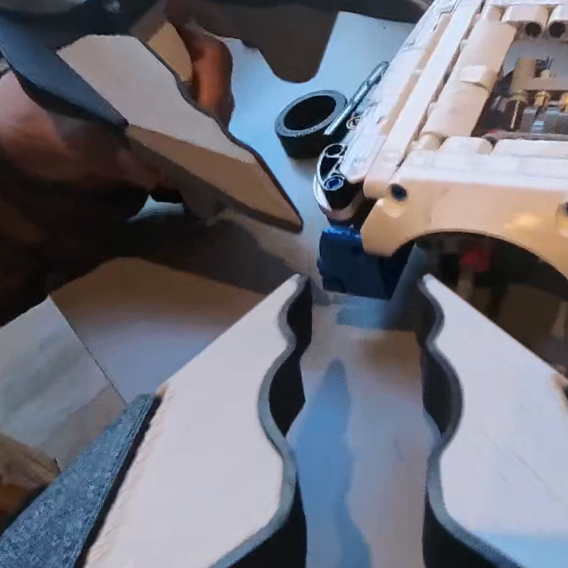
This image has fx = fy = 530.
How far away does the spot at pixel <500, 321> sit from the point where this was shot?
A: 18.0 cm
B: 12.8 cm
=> A
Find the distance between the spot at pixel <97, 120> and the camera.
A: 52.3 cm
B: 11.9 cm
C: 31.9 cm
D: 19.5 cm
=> D
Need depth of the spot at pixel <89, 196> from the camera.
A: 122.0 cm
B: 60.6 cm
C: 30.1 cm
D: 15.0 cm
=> C
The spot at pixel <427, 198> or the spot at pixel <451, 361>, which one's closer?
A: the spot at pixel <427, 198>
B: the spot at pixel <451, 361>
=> B
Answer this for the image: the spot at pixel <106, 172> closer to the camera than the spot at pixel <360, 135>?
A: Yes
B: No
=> B
